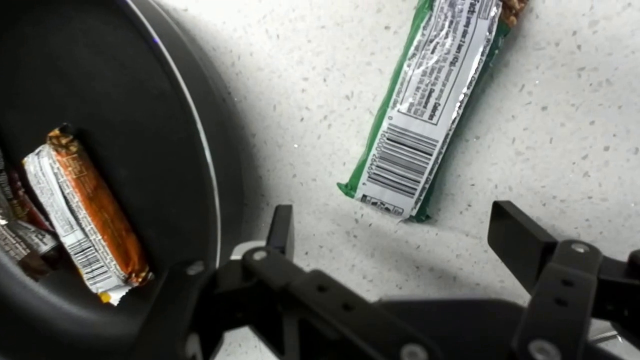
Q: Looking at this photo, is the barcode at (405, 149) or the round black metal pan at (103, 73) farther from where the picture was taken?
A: the round black metal pan
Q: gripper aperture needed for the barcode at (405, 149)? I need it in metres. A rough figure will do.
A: Close to 0.03 metres.
